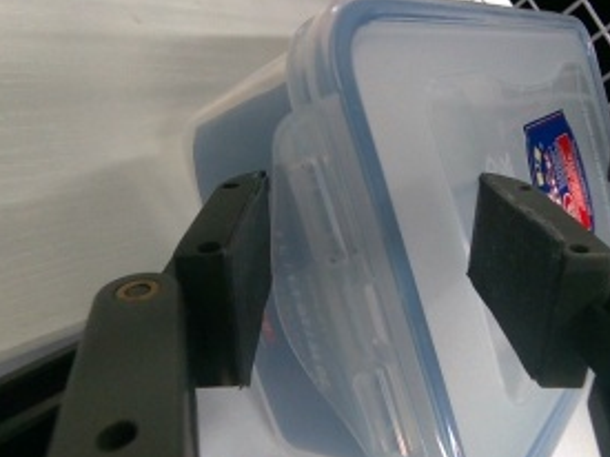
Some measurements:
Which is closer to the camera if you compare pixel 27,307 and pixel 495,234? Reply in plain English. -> Comparing pixel 27,307 and pixel 495,234, the smaller distance from the camera belongs to pixel 495,234.
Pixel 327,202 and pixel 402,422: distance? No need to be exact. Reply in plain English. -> The direct distance between pixel 327,202 and pixel 402,422 works out to 0.05 m.
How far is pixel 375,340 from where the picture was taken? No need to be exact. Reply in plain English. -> Seen from the camera, pixel 375,340 lies at a depth of 0.10 m.
